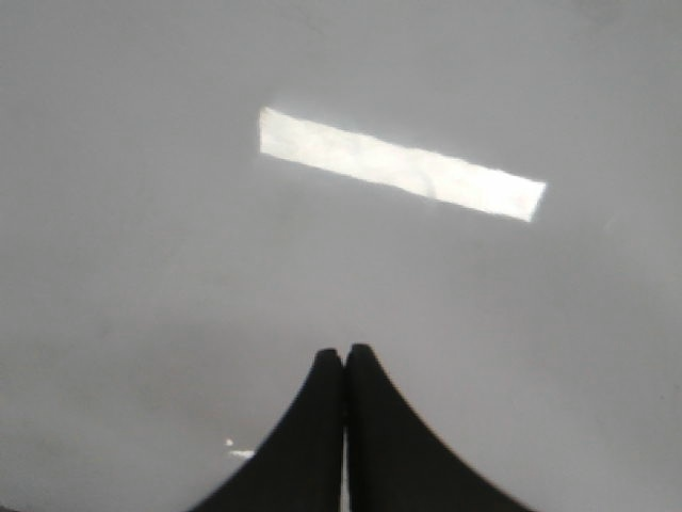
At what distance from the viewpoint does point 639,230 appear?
8.42 inches

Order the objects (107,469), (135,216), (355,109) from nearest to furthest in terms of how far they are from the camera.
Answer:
(107,469) → (135,216) → (355,109)

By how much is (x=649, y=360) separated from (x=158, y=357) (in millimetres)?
182

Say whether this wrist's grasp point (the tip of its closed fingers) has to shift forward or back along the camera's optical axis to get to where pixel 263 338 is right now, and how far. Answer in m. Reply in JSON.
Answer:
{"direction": "forward", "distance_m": 0.074}

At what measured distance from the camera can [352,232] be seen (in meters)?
0.205

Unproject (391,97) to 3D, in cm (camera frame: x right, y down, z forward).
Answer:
(2.0, -6.3, 22.3)

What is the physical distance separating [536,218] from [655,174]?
0.057 m

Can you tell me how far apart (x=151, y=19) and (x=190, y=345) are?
142 millimetres

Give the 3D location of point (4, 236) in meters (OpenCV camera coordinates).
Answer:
(-0.126, -0.003, 0.195)

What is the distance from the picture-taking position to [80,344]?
186 millimetres

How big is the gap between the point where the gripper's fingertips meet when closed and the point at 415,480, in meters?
0.051

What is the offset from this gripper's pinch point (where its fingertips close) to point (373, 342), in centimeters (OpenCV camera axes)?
(1.0, 0.5, 7.7)

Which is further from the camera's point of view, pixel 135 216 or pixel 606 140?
pixel 606 140

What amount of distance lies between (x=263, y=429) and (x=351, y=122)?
125mm

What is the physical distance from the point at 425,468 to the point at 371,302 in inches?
5.08

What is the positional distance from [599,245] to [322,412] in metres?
0.166

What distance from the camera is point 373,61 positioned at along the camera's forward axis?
0.228 m

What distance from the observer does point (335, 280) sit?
20.0 cm

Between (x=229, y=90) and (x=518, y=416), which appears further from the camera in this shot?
(x=229, y=90)

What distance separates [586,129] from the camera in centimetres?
22.3

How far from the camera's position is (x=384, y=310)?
0.197 m

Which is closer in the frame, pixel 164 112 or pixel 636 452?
pixel 636 452

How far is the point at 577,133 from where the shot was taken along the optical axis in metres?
0.222

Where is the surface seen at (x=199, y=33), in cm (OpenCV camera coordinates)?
(-6.3, -9.2, 22.8)

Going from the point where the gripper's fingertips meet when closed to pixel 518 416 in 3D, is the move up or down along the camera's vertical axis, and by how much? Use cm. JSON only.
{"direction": "down", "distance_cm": 3.0}

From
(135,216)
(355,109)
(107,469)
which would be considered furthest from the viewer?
(355,109)

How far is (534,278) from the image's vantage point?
8.08 inches
